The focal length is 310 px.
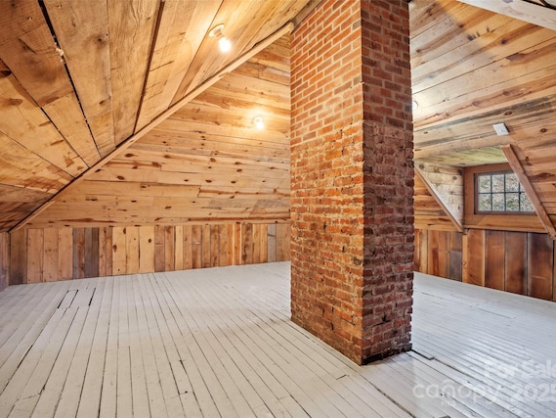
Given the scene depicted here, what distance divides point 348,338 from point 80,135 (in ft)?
7.31

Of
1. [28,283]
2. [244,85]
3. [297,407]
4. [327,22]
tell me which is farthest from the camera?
[28,283]

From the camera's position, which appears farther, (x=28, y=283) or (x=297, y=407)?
(x=28, y=283)

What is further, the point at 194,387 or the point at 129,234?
the point at 129,234

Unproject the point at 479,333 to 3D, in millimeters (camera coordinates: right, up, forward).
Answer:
(1721, -1062, 2653)

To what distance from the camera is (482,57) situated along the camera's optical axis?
2365 millimetres

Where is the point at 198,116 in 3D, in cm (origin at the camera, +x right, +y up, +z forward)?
(-89, 104, 341)

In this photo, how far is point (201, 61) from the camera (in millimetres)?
1894

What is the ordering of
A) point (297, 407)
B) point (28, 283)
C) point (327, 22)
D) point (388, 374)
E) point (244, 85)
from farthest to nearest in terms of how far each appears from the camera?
point (28, 283), point (244, 85), point (327, 22), point (388, 374), point (297, 407)

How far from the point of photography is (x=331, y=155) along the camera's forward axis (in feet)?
7.54

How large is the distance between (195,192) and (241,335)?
257cm

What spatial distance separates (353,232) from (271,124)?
222 centimetres

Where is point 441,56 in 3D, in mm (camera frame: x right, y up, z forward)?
(1334, 1249, 2532)

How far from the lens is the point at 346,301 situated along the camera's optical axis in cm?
217

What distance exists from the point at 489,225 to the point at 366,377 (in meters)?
3.42

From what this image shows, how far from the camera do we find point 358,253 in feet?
6.78

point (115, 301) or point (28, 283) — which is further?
point (28, 283)

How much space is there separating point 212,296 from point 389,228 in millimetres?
2419

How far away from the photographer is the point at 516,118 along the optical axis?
2647 mm

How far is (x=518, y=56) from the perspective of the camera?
2.22m

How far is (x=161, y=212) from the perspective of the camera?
4.73m

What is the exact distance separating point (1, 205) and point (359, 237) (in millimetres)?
2981

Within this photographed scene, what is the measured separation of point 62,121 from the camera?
4.82ft
